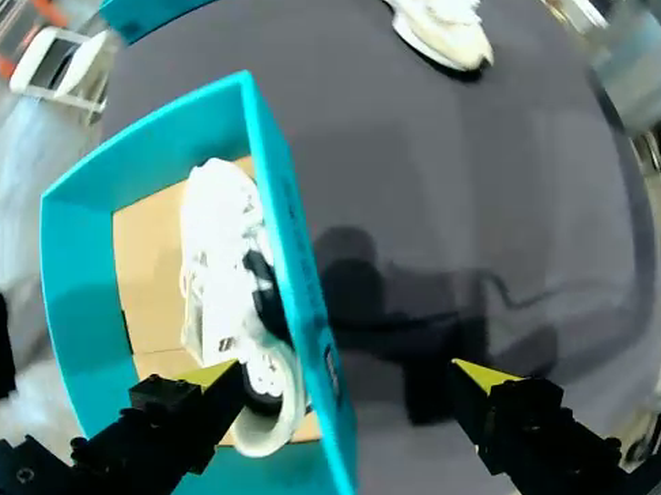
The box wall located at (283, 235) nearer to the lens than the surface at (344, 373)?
yes

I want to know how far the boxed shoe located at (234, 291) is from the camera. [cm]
22.0 cm

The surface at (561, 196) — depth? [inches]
11.9 in

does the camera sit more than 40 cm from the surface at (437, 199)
no

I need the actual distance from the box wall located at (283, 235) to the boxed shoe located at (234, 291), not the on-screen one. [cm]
6.8 cm

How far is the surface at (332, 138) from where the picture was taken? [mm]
331 mm

